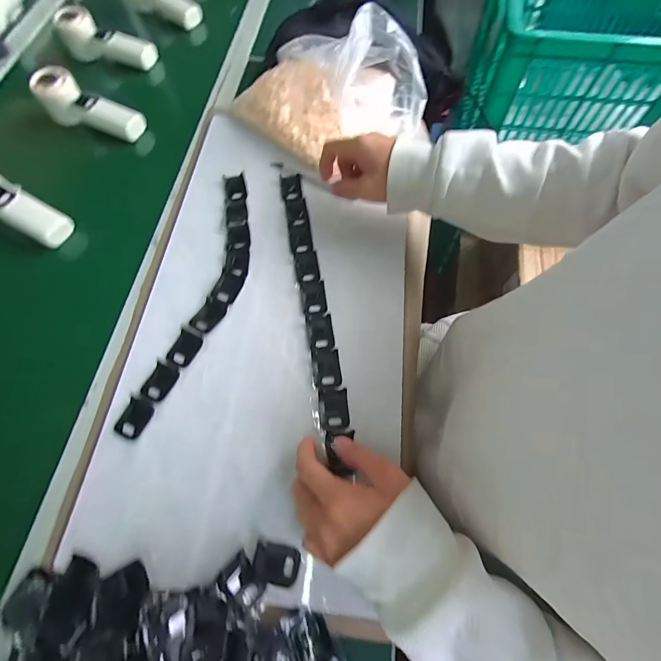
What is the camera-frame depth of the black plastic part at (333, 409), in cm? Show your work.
Edges: (333, 389), (333, 428)
Real size across the line of sight: about 4.0 cm
Size in pixels = 428 - 389 = 39 px
Focal length: about 340 px
Depth = focal length * real size / size in pixels = 340 * 4.0 / 39 = 34.9 cm
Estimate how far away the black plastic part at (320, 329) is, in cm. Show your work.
Edges: (319, 315), (319, 349)
Real size across the line of sight: about 3.8 cm
Size in pixels = 349 - 315 = 34 px
Depth = focal length * real size / size in pixels = 340 * 3.8 / 34 = 38.0 cm
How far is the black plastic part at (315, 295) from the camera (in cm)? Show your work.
Edges: (313, 282), (313, 314)
Real size across the line of sight: about 3.7 cm
Size in pixels = 314 - 282 = 32 px
Depth = focal length * real size / size in pixels = 340 * 3.7 / 32 = 39.3 cm
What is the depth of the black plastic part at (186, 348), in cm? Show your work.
Edges: (194, 333), (176, 364)
Real size across the line of sight: about 4.0 cm
Size in pixels = sqrt((194 - 176)^2 + (364 - 333)^2) = 36 px
Depth = focal length * real size / size in pixels = 340 * 4.0 / 36 = 37.8 cm
